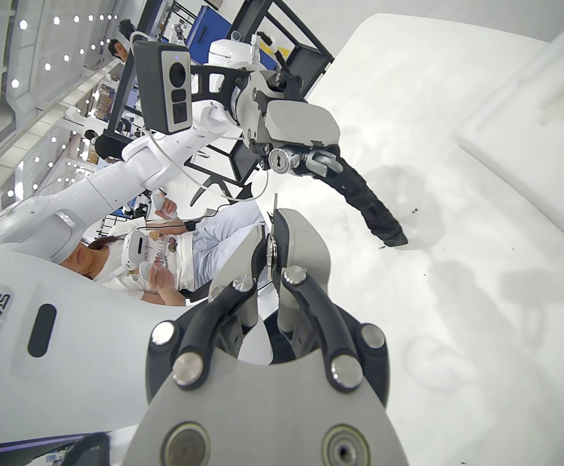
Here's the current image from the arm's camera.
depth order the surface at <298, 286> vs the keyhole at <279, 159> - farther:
keyhole at <279, 159>
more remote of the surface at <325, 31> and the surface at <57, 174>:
surface at <57, 174>
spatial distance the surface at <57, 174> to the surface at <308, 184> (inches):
230
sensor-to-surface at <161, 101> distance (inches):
7
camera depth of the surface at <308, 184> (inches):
22
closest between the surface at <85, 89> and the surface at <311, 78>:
surface at <311, 78>
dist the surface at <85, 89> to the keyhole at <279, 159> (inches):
249
